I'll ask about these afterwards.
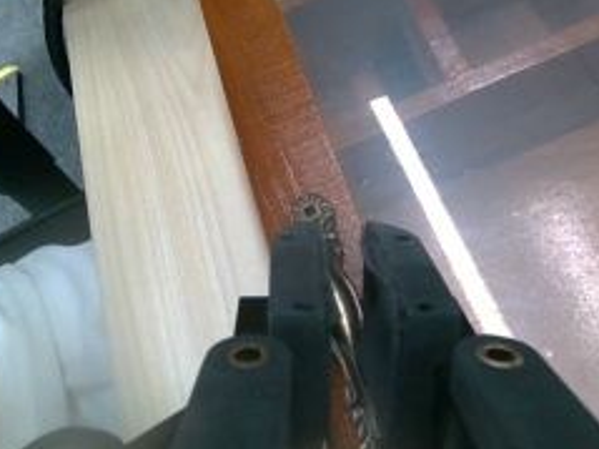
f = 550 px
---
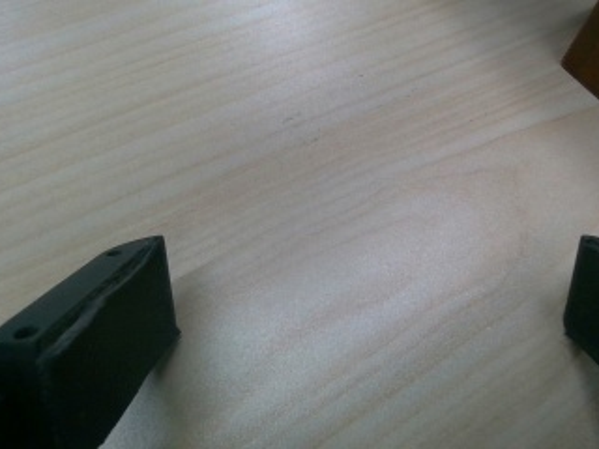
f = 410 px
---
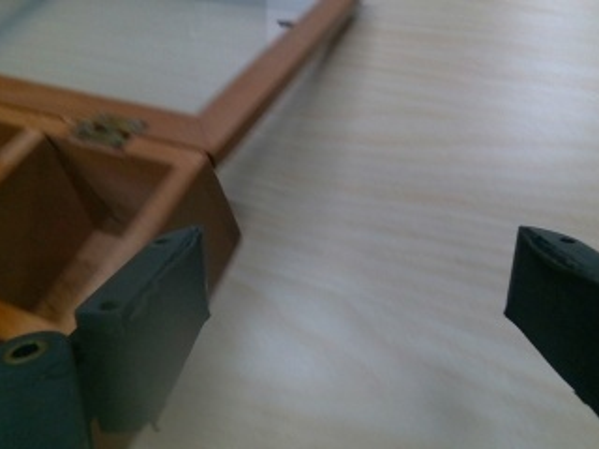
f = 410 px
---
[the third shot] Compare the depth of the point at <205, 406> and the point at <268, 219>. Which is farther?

the point at <268, 219>

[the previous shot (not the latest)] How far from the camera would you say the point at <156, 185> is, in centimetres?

11.8 centimeters

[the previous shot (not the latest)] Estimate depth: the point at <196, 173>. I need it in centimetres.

11.9 centimeters

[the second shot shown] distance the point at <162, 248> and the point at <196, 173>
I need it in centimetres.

4.1 centimeters

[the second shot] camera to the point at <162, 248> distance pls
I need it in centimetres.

8.3 centimeters

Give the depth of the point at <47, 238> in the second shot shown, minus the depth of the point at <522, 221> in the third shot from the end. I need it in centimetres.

-7.2 centimeters

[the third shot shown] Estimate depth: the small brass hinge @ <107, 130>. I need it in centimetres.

15.2 centimeters

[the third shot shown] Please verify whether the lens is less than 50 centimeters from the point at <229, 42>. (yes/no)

yes

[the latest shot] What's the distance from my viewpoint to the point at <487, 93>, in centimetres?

20.9 centimeters

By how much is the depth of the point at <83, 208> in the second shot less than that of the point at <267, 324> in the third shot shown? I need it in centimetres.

3.9 centimeters

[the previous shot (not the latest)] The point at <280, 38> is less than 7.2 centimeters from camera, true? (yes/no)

no

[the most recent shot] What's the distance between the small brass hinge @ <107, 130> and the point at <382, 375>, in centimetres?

13.2 centimeters

